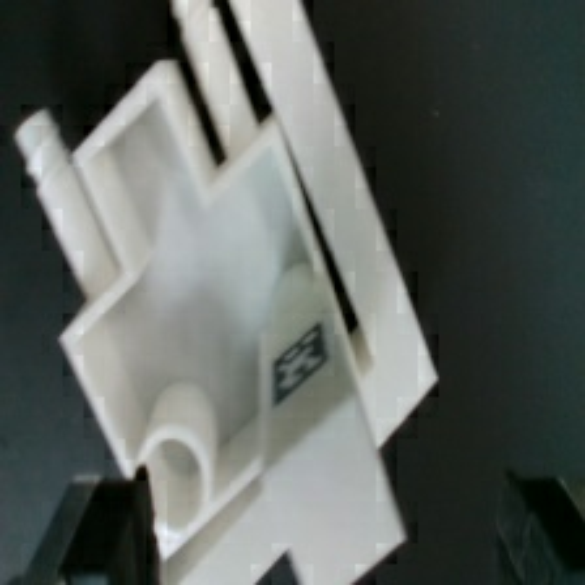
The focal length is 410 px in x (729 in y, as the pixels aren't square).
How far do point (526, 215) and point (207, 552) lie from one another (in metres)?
0.175

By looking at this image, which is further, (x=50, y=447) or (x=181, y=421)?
(x=50, y=447)

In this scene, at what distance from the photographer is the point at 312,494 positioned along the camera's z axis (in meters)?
0.113

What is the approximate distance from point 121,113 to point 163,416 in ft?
0.254

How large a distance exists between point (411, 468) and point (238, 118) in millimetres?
136

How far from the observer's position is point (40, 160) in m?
0.167

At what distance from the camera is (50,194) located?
16.8 centimetres

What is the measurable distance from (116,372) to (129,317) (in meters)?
0.015

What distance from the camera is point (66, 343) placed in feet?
0.555

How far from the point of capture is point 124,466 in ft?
0.586

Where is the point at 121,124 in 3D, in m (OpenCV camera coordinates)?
(-0.067, -0.035, 0.159)

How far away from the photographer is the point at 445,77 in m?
0.187

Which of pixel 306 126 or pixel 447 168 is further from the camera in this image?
pixel 447 168

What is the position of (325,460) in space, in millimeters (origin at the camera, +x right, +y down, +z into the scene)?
(8, 26, 112)

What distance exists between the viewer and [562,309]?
211mm

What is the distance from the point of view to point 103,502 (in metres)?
0.076

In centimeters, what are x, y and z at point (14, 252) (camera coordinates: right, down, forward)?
(-12.7, -0.9, 18.6)

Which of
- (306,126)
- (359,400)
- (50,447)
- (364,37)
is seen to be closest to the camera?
(359,400)

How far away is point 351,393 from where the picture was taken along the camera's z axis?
0.358 ft

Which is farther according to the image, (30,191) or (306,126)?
(30,191)

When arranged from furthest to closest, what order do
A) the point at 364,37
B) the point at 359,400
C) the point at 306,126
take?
1. the point at 364,37
2. the point at 306,126
3. the point at 359,400

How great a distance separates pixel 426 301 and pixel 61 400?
18.0cm

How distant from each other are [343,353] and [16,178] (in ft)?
0.502
